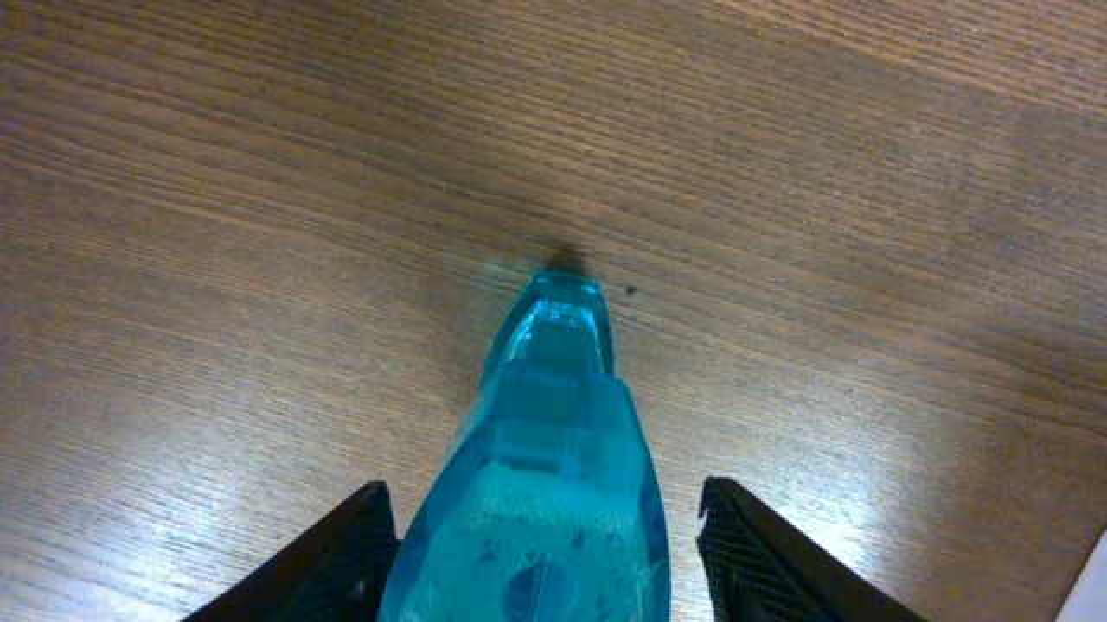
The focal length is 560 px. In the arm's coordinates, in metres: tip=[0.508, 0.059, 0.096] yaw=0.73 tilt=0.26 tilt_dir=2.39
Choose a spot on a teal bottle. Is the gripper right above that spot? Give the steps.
Teal bottle: at (537, 545)
Going straight down, the gripper lands at: (559, 351)
Error right in the image ~ -0.001 m
Error up in the image ~ 0.013 m (measured in the arm's xy plane; from this camera angle, the point appears below the landing spot)
Image right, in the arm's axes = (cos(yaw), sin(yaw)) = (cos(0.73), sin(0.73)) = (0.745, 0.667)
Image up, in the arm's axes = (-sin(yaw), cos(yaw)) = (-0.667, 0.745)
Move = error right * image right + error up * image up = -0.001 * (0.745, 0.667) + 0.013 * (-0.667, 0.745) = (-0.009, 0.009) m
Target = tip + move = (0.508, 0.059) + (-0.009, 0.009) = (0.499, 0.068) m
Distance to move = sqrt((-0.009)**2 + 0.009**2) = 0.013 m
Lined up (within 0.02 m)? 0.013 < 0.02, so yes
